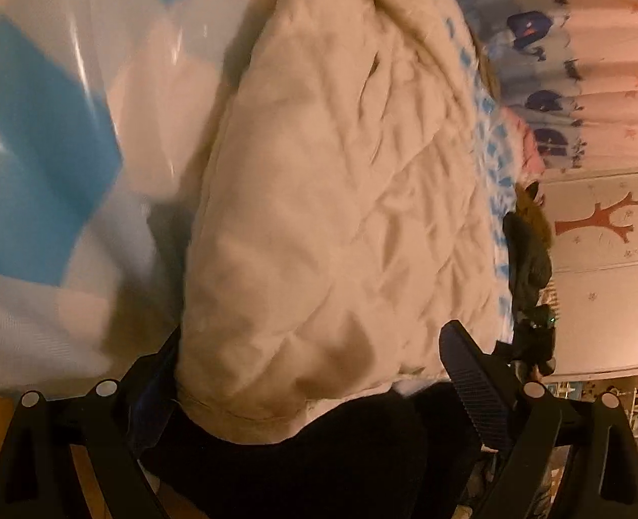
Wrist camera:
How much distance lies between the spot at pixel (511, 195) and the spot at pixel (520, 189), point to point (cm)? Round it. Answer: 38 centimeters
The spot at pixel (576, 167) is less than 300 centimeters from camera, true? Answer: Yes
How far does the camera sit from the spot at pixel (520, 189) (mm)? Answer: 1366 millimeters
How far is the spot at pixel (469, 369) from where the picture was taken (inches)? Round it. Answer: 3 inches
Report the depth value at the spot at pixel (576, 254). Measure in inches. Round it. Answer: 57 inches
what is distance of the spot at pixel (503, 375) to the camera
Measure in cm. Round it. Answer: 8 centimeters
